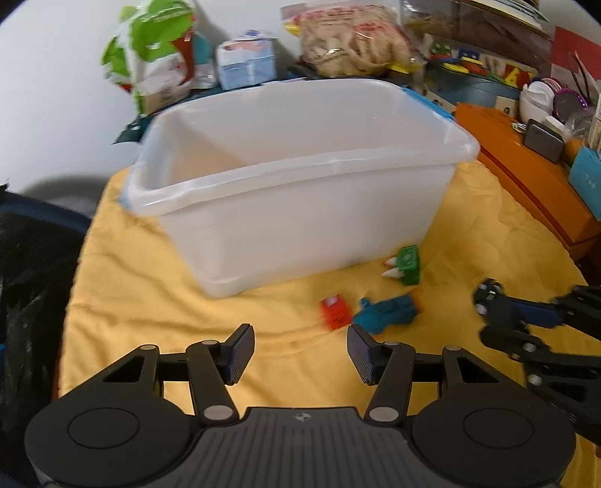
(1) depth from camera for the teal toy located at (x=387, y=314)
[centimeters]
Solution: 22.8 centimeters
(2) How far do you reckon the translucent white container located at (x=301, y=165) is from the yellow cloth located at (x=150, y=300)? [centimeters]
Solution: 20.6 centimeters
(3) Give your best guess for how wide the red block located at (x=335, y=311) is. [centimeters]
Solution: 2.5 centimeters
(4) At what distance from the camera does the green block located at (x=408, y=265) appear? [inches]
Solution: 9.9 inches
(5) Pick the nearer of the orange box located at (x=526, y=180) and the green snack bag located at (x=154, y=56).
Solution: the orange box
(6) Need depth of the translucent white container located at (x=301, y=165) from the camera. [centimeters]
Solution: 15.5 centimeters
